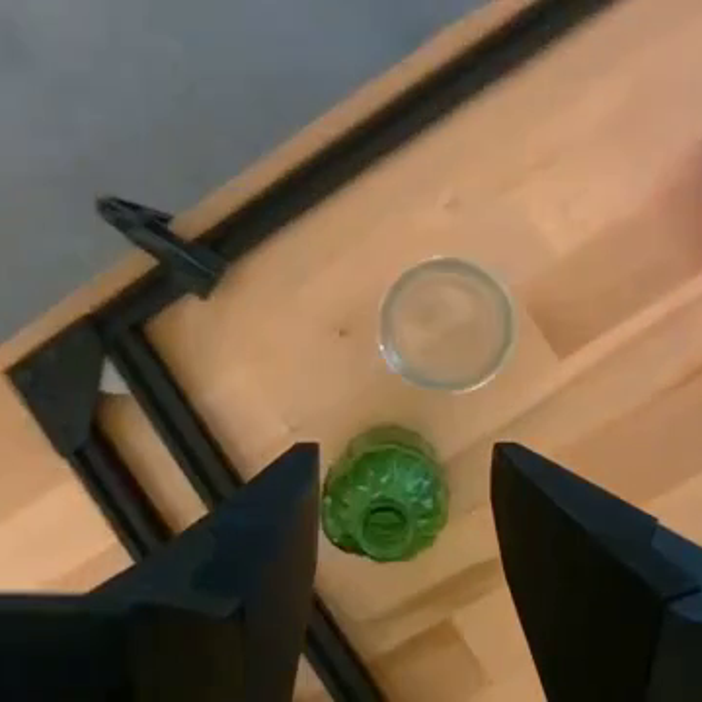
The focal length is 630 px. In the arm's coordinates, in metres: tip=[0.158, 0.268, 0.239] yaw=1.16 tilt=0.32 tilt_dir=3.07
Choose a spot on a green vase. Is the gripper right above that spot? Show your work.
Green vase: at (385, 494)
Spot straight below the gripper: (413, 371)
Gap right in the picture ≈ -0.013 m
Gap up in the picture ≈ -0.055 m
Picture right, in the arm's axes = (cos(yaw), sin(yaw)) = (cos(1.16), sin(1.16)) = (0.399, 0.917)
Picture up, in the arm's axes = (-sin(yaw), cos(yaw)) = (-0.917, 0.399)
Move = gap right · picture right + gap up · picture up = -0.013 · (0.399, 0.917) + (-0.055) · (-0.917, 0.399) = (0.045, -0.034) m
New position = tip + move = (0.158, 0.268) + (0.045, -0.034) = (0.203, 0.234) m
Length of the move = √(0.045² + (-0.034)²) = 0.056 m
Lined up (within 0.02 m)? 0.056 ≥ 0.02, so no
